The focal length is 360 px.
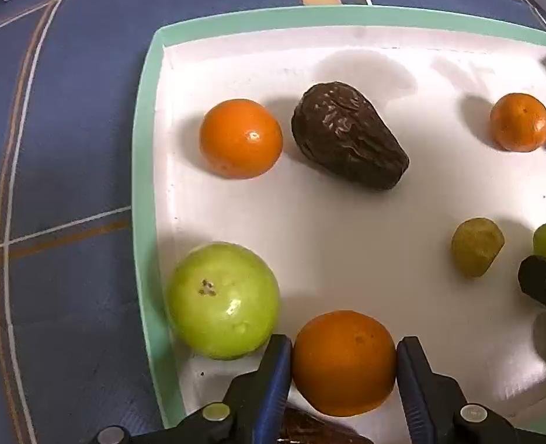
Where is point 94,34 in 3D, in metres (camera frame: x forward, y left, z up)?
(0.205, 0.130, 0.130)

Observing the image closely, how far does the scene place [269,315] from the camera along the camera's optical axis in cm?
10.9

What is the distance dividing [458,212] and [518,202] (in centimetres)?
4.2

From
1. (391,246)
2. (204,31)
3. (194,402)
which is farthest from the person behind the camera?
(204,31)

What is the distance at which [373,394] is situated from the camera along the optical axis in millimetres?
103

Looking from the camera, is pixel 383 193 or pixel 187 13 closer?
pixel 383 193

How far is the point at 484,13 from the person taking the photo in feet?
0.728

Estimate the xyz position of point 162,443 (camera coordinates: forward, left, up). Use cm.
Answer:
(7.0, 2.9, -5.1)

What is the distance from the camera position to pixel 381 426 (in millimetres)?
124

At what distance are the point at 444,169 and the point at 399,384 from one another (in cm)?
11.2

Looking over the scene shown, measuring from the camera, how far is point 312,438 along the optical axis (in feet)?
0.346

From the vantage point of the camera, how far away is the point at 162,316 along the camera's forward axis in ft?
0.409

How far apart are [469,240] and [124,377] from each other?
15.8 centimetres

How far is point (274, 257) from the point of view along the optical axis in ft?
0.493

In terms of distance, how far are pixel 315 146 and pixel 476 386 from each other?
5.02 inches

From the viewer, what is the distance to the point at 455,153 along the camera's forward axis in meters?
0.170

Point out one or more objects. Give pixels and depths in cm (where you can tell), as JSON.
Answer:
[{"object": "green apple", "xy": [223, 299], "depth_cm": 9.9}, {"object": "white tray", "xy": [147, 165], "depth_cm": 14.4}, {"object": "dark avocado", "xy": [346, 143], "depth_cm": 14.1}, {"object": "blue checked cloth", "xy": [13, 143]}, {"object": "small yellow-green fruit", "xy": [477, 246], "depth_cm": 13.1}]

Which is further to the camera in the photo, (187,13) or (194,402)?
(187,13)
